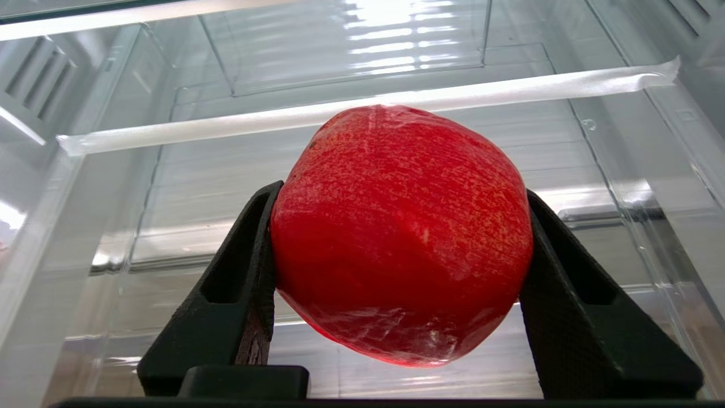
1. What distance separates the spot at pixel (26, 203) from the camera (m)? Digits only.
0.261
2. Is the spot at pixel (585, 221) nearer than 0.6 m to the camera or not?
yes
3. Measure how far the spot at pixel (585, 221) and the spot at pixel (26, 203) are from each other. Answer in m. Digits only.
0.417
